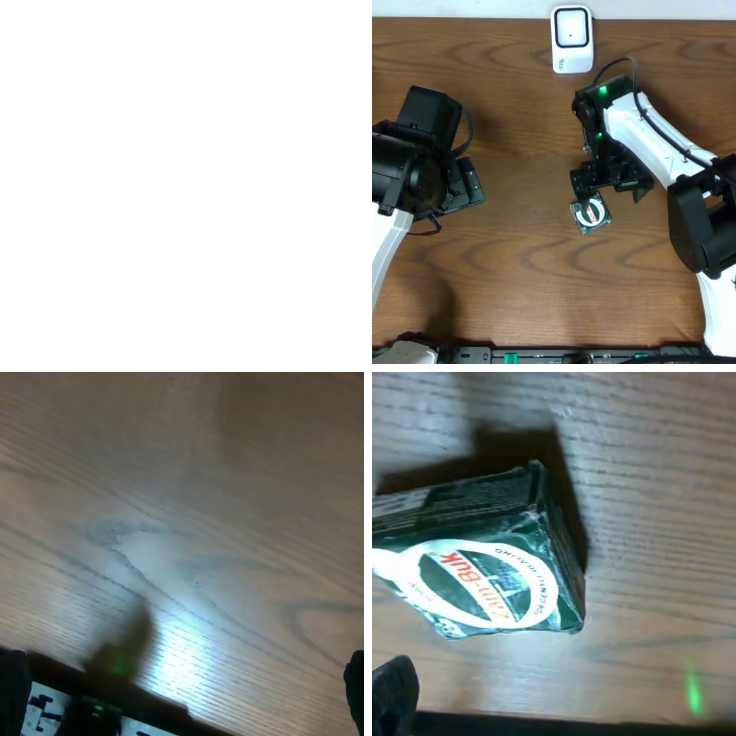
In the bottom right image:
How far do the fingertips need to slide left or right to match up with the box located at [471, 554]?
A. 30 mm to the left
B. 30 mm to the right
A
